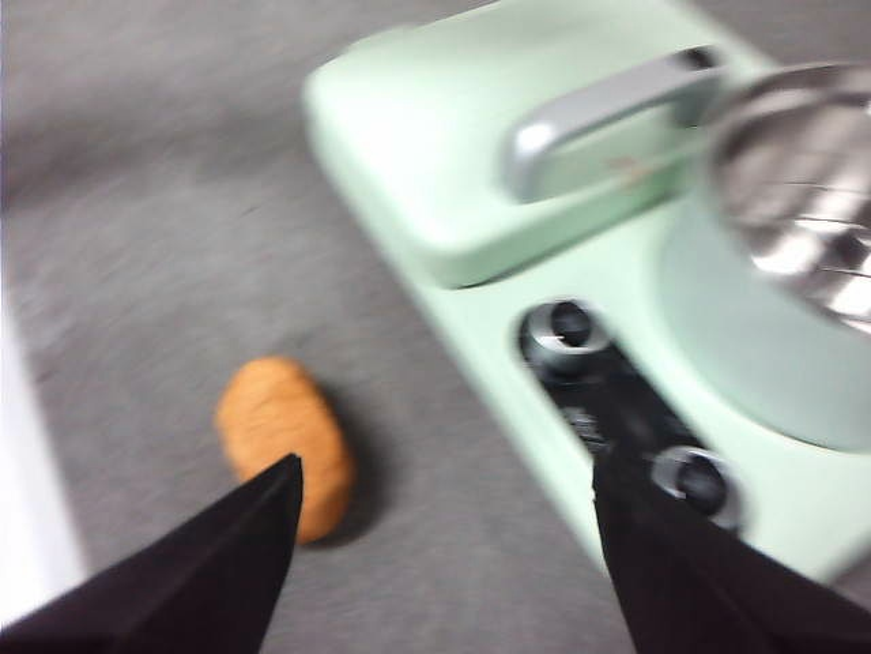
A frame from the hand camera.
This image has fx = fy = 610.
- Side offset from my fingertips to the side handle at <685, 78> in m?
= right 0.11
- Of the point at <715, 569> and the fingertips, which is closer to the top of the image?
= the fingertips
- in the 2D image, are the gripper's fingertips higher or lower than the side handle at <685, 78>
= lower
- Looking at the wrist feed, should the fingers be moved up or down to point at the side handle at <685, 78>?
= up
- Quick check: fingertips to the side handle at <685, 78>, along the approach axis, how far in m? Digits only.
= 0.21
